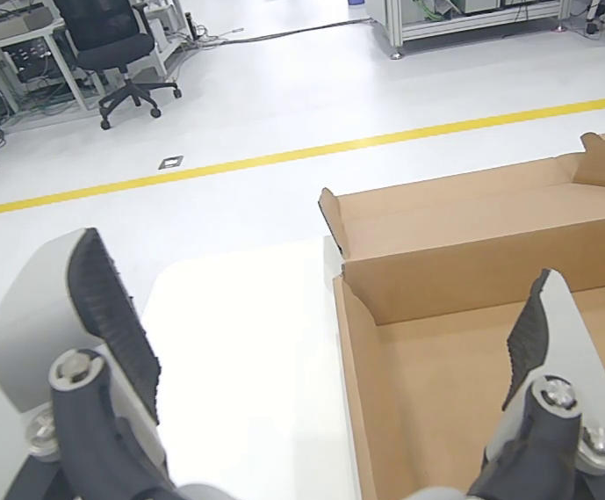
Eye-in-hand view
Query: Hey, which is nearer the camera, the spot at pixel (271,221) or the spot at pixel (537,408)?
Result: the spot at pixel (537,408)
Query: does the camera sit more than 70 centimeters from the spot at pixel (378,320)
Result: nope
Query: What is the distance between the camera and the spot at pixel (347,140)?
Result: 213.1 centimeters
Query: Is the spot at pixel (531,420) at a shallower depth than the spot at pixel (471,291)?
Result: yep
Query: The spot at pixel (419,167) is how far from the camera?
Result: 182.7 centimeters
